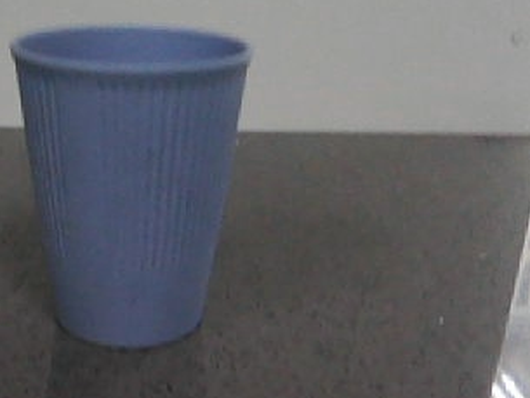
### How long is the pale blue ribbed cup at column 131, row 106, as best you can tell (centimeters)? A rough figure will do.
11 cm

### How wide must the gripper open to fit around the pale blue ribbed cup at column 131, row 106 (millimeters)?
65 mm

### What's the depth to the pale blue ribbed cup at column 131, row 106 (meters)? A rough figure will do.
0.25 m

